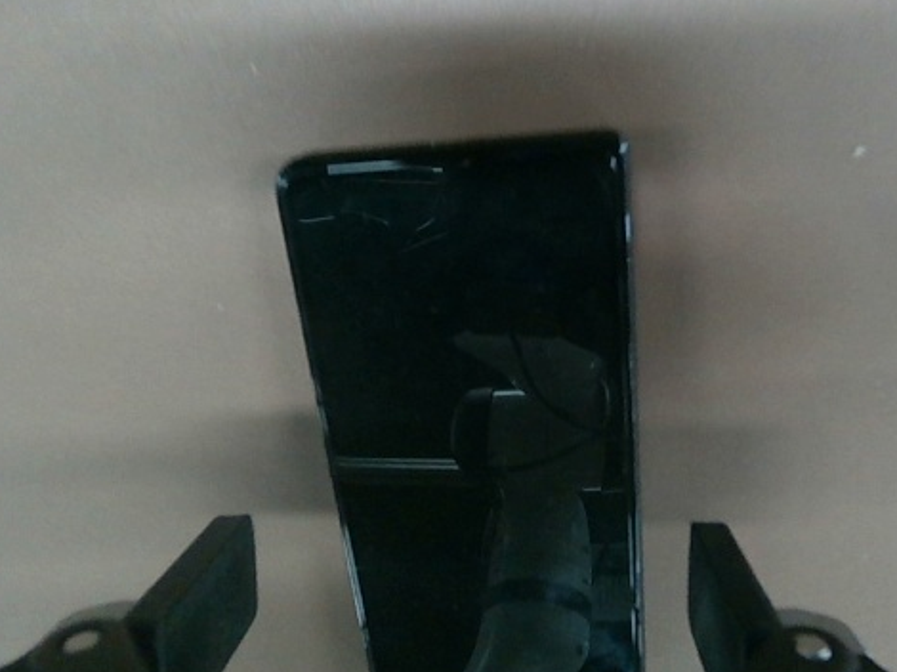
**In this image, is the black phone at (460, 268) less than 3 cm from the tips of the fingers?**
no

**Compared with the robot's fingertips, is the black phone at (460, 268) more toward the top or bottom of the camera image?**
top

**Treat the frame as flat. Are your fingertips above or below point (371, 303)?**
below

